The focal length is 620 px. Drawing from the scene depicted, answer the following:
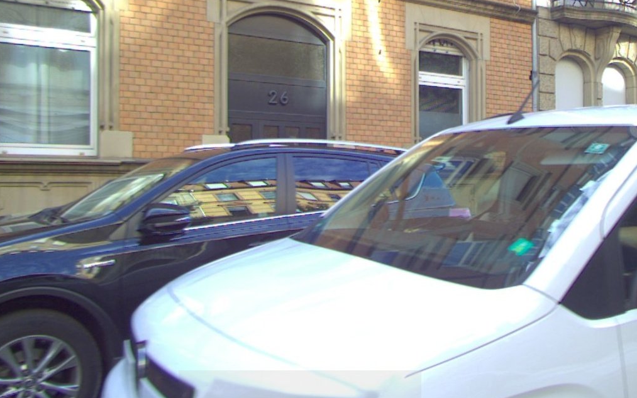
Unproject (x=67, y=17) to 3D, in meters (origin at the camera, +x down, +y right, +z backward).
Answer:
(-2.12, -3.02, -7.71)

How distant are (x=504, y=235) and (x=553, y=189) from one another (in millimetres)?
433

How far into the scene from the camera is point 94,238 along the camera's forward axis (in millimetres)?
3672

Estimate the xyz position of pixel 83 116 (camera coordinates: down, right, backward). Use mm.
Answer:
(-936, -2717, -7464)

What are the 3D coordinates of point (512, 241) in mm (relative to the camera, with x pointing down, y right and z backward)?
(228, 1096, -3409)

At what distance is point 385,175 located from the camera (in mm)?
3242

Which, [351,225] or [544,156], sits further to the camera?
[351,225]

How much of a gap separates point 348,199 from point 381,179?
201 mm

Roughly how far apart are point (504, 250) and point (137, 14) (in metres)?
5.71

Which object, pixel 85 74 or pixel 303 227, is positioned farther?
pixel 85 74

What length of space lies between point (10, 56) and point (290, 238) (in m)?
5.86

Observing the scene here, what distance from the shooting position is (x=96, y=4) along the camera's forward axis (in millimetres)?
7268

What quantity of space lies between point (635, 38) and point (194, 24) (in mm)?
8768

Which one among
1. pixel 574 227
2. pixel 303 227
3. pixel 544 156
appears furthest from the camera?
pixel 303 227

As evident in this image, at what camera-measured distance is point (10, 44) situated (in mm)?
7484

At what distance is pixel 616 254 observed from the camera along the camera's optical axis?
2.56 metres

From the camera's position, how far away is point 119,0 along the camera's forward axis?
24.3ft

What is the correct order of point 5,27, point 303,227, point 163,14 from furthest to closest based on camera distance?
1. point 163,14
2. point 5,27
3. point 303,227

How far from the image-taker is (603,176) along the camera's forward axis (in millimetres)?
1974

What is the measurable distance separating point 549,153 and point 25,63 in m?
6.78

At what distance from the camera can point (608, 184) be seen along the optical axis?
76.6 inches

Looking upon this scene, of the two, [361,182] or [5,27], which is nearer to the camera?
[361,182]

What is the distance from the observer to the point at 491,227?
3.61 meters
